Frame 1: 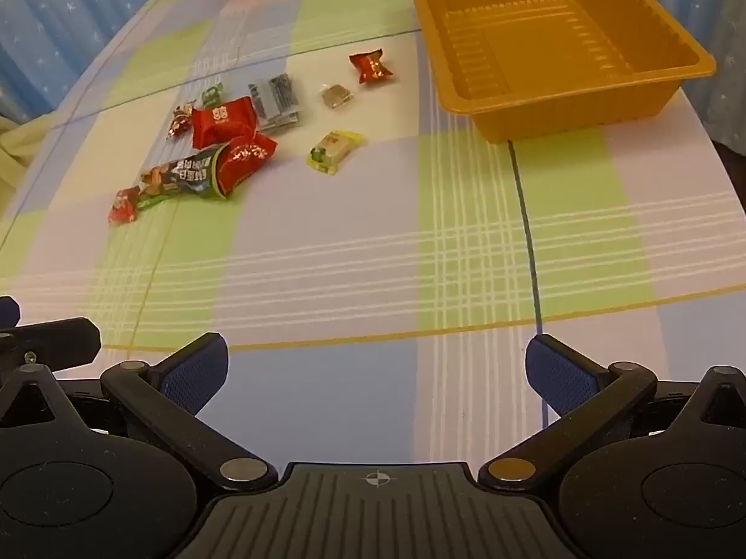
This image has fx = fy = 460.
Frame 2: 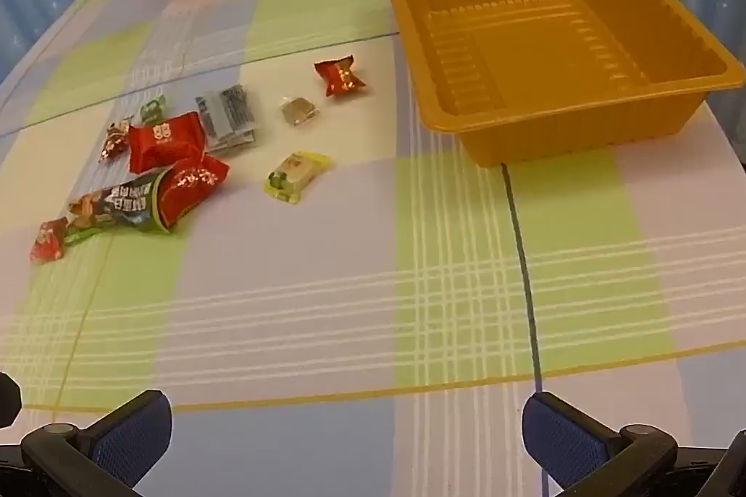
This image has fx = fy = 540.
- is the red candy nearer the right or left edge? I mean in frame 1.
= left
